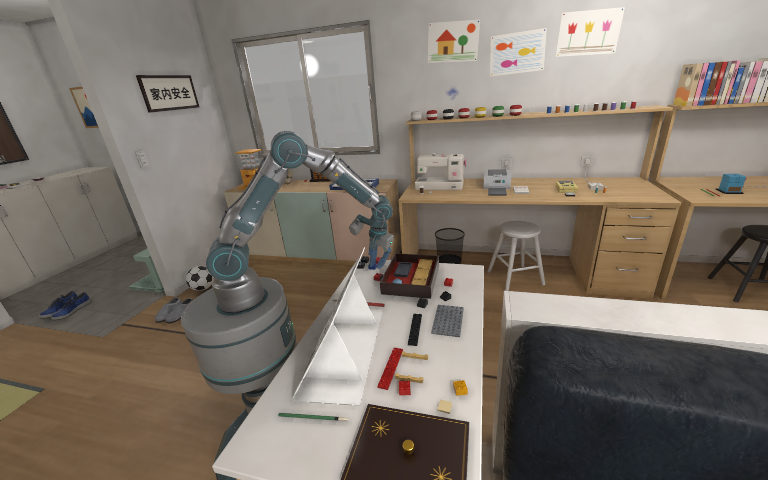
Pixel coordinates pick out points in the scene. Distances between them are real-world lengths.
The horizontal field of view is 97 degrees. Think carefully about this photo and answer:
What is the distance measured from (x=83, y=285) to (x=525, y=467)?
4.019m

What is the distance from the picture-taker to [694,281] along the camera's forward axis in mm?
2559

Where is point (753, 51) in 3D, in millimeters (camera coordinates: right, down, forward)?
(2380, -1214, 2192)

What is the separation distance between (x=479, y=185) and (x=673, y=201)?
123.3 cm

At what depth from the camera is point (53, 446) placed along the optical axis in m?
1.711

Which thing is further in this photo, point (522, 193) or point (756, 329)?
point (522, 193)

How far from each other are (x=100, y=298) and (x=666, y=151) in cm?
478.7

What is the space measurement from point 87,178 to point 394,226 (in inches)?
136.64

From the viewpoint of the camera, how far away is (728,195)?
2148mm

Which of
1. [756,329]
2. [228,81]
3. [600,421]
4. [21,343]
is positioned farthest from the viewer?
[228,81]

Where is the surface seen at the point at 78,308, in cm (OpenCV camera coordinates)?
(-256.9, 57.6, 286.2)

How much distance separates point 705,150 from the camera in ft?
8.119

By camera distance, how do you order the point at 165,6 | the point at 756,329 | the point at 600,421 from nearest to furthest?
the point at 600,421 → the point at 756,329 → the point at 165,6

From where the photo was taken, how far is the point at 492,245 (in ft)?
10.521

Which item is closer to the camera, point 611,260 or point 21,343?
point 611,260

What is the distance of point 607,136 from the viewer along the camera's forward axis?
2598 mm

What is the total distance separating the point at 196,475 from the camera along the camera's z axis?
59.92 inches

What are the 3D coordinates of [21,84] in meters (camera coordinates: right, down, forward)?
(-3.737, -1.603, 3.508)

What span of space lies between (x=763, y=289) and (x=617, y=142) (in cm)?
143.2

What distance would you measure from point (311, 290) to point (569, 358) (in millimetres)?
2291

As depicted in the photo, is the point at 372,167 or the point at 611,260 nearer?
the point at 611,260

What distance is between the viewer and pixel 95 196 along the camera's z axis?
3.840 metres

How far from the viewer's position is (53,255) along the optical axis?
348.3 centimetres
